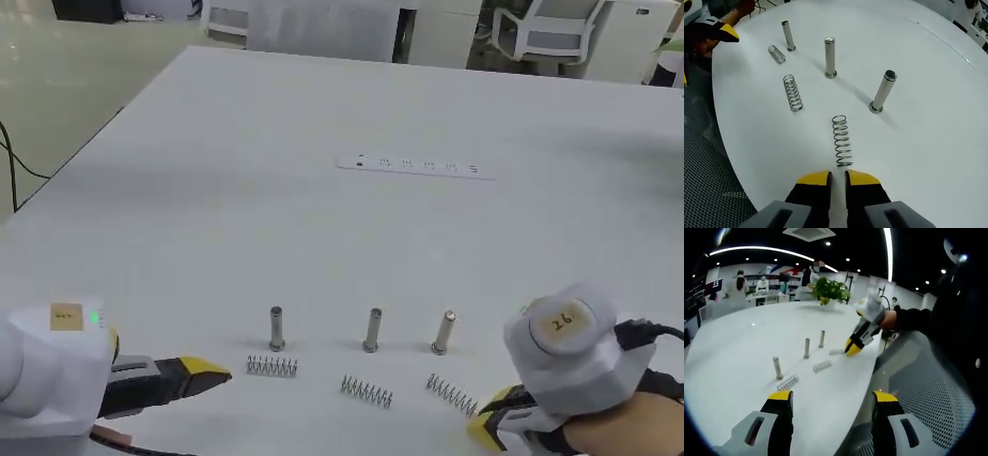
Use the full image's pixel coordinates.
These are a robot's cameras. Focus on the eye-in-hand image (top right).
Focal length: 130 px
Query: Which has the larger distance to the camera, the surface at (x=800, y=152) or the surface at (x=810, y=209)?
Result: surface at (x=800, y=152)
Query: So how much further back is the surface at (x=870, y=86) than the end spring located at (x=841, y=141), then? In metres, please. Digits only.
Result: 0.035
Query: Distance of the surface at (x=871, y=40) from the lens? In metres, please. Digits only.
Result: 0.231
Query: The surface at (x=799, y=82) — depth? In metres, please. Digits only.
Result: 0.177
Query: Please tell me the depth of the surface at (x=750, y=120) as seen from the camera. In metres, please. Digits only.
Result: 0.151
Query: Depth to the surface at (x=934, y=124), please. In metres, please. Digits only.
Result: 0.145
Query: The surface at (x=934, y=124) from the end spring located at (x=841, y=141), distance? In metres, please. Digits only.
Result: 0.128
